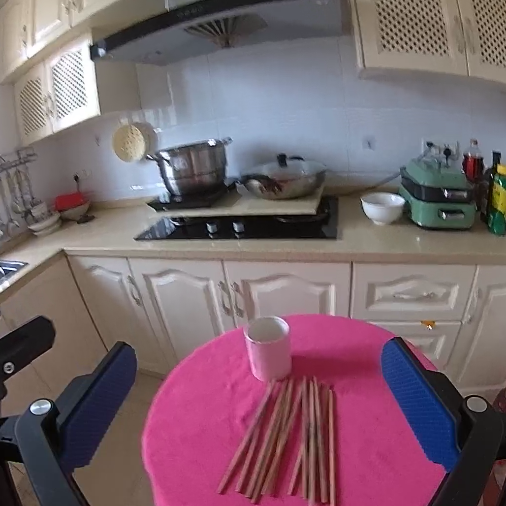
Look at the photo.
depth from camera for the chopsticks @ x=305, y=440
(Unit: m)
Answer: approx. 0.421 m
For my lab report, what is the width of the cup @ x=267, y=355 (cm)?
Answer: approx. 8.0 cm
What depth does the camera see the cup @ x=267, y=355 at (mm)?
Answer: approx. 527 mm
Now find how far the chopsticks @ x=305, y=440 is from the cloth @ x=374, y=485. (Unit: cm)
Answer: approx. 13.9 cm
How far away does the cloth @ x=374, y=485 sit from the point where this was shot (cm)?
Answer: approx. 32.9 cm
